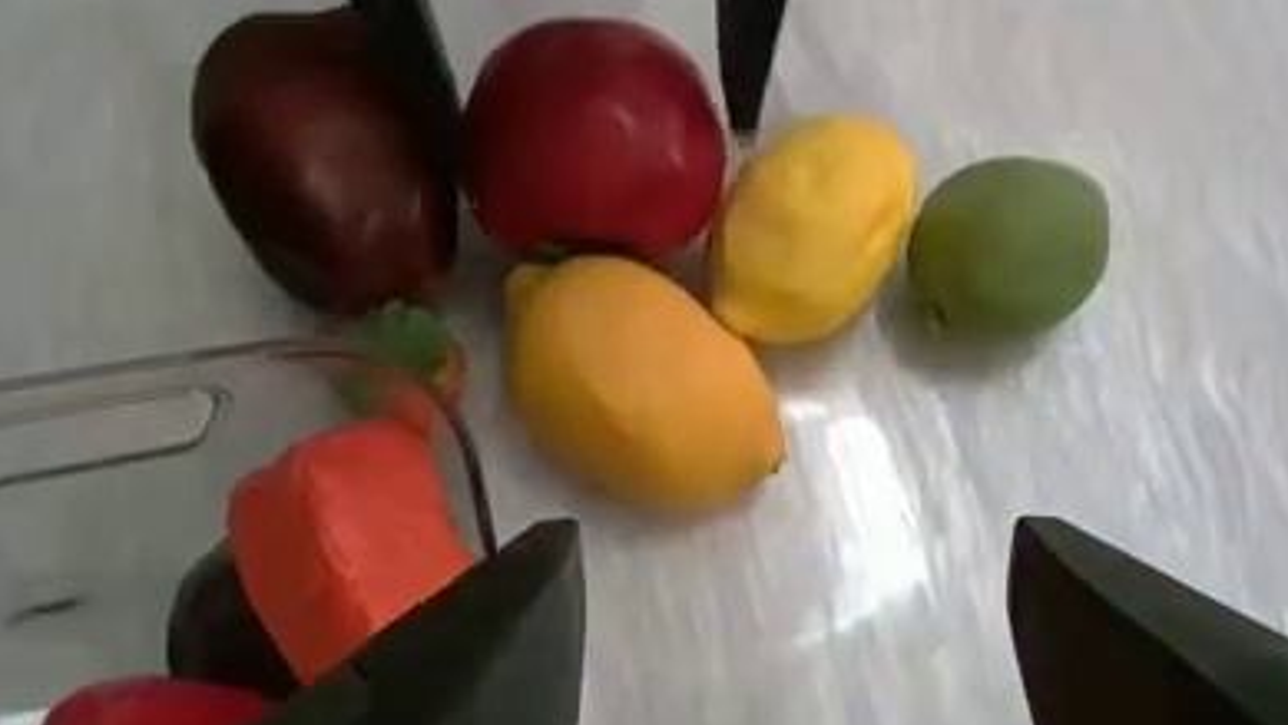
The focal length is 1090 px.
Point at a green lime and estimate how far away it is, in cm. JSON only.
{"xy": [1011, 230], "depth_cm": 28.3}
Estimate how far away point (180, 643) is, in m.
0.224
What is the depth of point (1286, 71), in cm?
34.3
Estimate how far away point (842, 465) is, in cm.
29.8
